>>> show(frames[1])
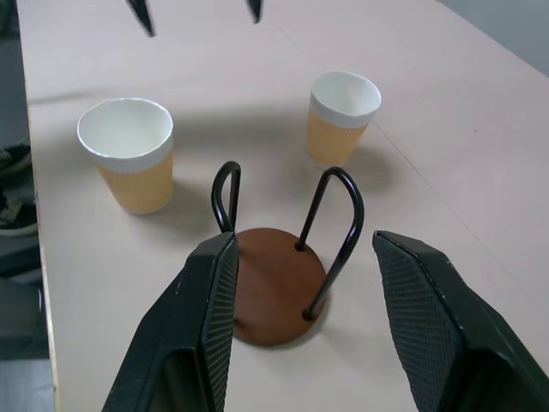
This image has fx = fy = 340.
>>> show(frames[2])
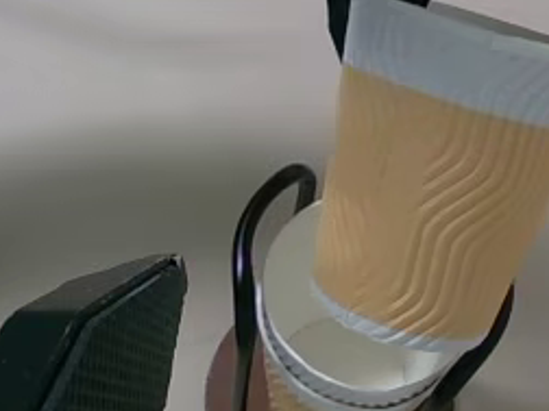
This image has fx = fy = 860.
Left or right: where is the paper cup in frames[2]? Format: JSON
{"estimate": "right"}
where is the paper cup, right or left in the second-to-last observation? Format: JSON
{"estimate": "left"}
